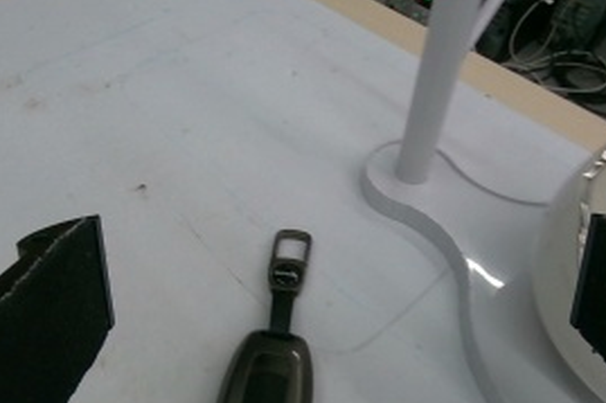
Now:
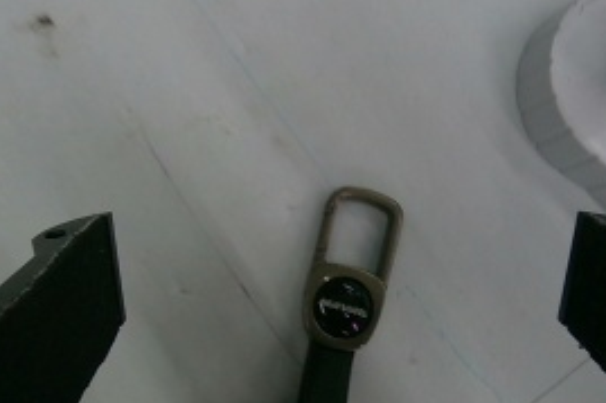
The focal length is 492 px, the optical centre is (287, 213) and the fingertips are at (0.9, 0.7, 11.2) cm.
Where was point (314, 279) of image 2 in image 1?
[271, 266]
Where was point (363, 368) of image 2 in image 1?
[303, 309]
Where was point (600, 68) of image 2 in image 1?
[392, 171]
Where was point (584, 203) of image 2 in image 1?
[403, 228]
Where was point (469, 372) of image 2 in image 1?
[360, 307]
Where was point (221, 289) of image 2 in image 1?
[227, 281]
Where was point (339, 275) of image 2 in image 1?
[283, 262]
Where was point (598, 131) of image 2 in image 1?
[398, 194]
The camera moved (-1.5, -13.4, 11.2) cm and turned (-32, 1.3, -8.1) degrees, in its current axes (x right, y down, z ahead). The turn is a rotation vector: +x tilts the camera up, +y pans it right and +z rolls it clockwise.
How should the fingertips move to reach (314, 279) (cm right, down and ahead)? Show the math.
Match in image 1: (271, 266)
Lens distortion: small
Without the rotation = (271, 266) rotated by (32, -1.3, 8.1) degrees = (270, -29)
Shift in y = -29 - 279 = -308 px
Pixels from centre = -29 - 213 = -242 px
Depth = (focal length × move down - pixels from centre × move ahead) / shift = (492 × (-13.4) - (-242) × 11.2) / (-308) = (-6592.8 - (-2710.4)) / (-308) = -3882.4 / (-308) = 12.6 cm
Right of the camera = (x - centre x) × depth / focal length = (314 - 287) × 12.6 / 492 = 0.7 cm
Down from the camera = (y - centre y) × depth / focal length = (279 - 213) × 12.6 / 492 = 1.7 cm
From the fingertips = (right, down, depth) - fingertips = (0.7, 1.7, 12.6) - (0.9, 0.7, 11.2) = (-0.2, 1.0, 1.4) cm
Is that point where the fingertips would close? maybe
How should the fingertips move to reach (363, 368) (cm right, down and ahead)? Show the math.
Match in image 1: (303, 309)
Lens distortion: small
Without the rotation = (303, 309) rotated by (32, -1.3, 8.1) degrees = (298, 26)
Shift in y = 26 - 368 = -342 px
Pixels from centre = 26 - 213 = -187 px
Depth = (focal length × move down - pixels from centre × move ahead) / shift = (492 × (-13.4) - (-187) × 11.2) / (-342) = (-6592.8 - (-2094.4)) / (-342) = -4498.4 / (-342) = 13.2 cm
Right of the camera = (x - centre x) × depth / focal length = (363 - 287) × 13.2 / 492 = 2.0 cm
Down from the camera = (y - centre y) × depth / focal length = (368 - 213) × 13.2 / 492 = 4.2 cm
From the fingertips = (right, down, depth) - fingertips = (2.0, 4.2, 13.2) - (0.9, 0.7, 11.2) = (1.1, 3.5, 2.0) cm
Is that point where the fingertips would close? no
